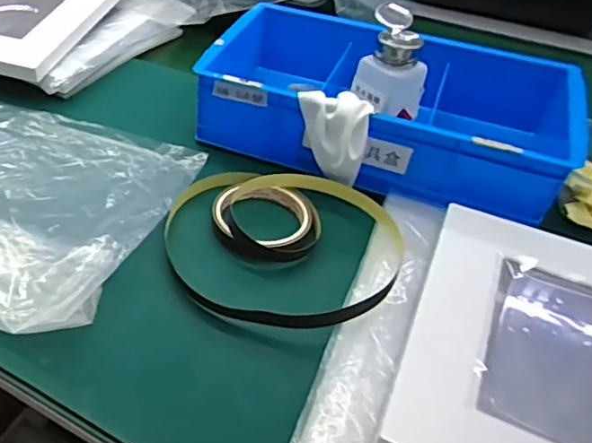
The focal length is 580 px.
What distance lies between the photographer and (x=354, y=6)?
752mm

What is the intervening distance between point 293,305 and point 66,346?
0.586 ft

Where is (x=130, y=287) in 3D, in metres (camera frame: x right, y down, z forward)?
(-0.135, 0.054, 0.450)

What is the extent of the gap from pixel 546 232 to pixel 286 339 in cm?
24.9

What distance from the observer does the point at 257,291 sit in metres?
0.479

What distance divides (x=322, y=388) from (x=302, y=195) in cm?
20.0

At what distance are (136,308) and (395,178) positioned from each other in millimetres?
275

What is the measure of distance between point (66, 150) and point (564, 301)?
46.6cm

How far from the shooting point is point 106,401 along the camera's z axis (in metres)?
0.384

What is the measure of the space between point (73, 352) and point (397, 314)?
0.244 metres

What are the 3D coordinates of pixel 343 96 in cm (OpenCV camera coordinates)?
(3.8, -11.4, 54.2)

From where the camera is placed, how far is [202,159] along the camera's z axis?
22.86 inches

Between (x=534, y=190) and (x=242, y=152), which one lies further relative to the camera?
(x=242, y=152)

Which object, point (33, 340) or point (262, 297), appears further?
point (262, 297)

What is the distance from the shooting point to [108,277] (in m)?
0.450

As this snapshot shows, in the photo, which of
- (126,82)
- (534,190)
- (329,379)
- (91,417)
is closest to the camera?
(91,417)

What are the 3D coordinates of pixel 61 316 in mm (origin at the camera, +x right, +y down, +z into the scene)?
(-181, 74, 419)

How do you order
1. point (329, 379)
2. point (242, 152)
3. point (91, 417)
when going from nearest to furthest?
point (91, 417)
point (329, 379)
point (242, 152)

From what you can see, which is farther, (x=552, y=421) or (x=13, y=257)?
(x=13, y=257)

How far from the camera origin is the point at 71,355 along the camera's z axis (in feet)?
1.324

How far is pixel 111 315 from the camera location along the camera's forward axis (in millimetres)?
432

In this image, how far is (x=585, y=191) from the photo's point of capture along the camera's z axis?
1.961 feet

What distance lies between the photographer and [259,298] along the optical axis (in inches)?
18.54
